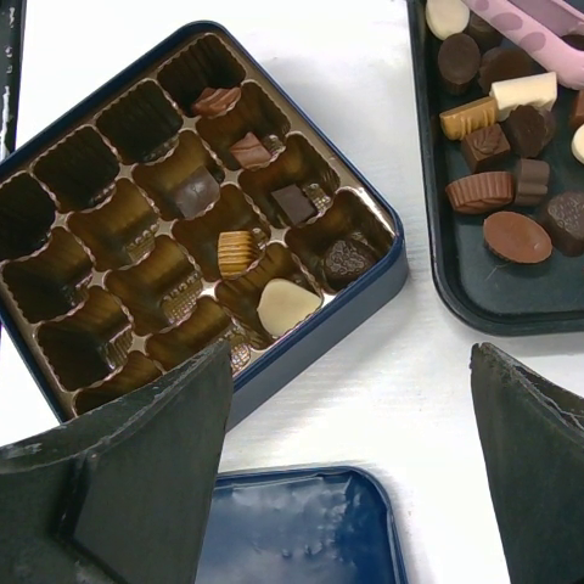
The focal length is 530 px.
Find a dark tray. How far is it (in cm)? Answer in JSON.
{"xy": [302, 529], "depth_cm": 26.8}
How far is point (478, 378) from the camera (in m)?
0.138
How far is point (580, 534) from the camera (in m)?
0.076
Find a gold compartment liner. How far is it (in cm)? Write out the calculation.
Pixel: (144, 267)
Edge pixels: (29, 349), (311, 129)
Apparent size = √((311 − 29)² + (349 − 129)²) = 358 px
Actual size ≈ 18.0 cm
Depth = focal length × actual size ÷ apparent size = 530 × 18.0 ÷ 358 = 26.6 cm
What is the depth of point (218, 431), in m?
0.131
